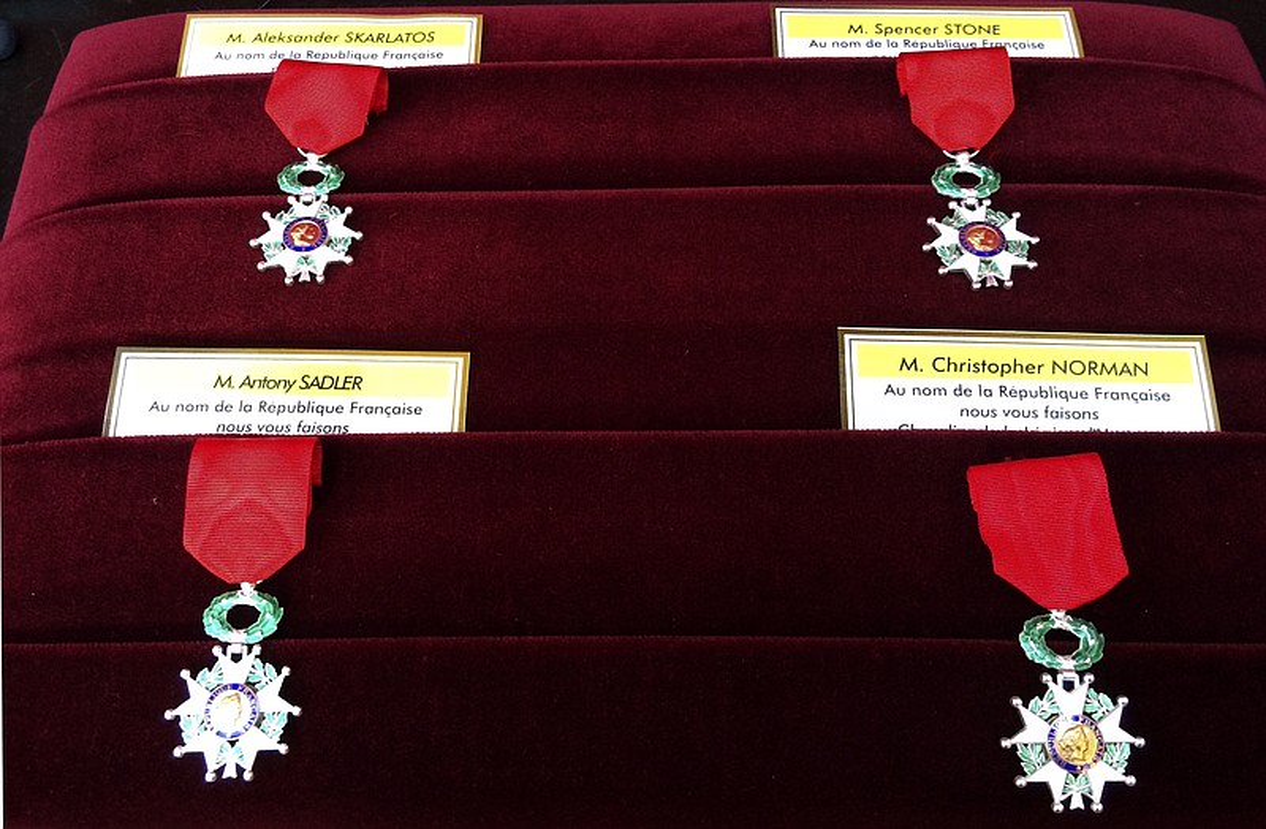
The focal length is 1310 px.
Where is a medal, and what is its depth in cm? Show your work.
Pixel: (1062, 575)
Edges: (1040, 461), (1081, 806)
Size in pixels = √((1081 − 1040)² + (806 − 461)²) = 347 px
Physical size ≈ 10.4 cm
Depth = focal length × physical size / size in pixels = 1310 × 10.4 / 347 = 39.3 cm
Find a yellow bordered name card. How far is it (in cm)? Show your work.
Pixel: (1026, 382)
Edges: (842, 375), (1212, 385)
Size in pixels = √((1212 − 842)² + (385 − 375)²) = 370 px
Physical size ≈ 12.1 cm
Depth = focal length × physical size / size in pixels = 1310 × 12.1 / 370 = 42.8 cm
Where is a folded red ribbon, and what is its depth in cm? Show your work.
Pixel: (1049, 527)
Edges: (997, 464), (1103, 592)
Size in pixels = √((1103 − 997)² + (592 − 464)²) = 166 px
Physical size ≈ 5.0 cm
Depth = focal length × physical size / size in pixels = 1310 × 5.0 / 166 = 39.5 cm
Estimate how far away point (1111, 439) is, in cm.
41.6
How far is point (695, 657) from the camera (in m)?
0.393
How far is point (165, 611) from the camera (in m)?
0.404
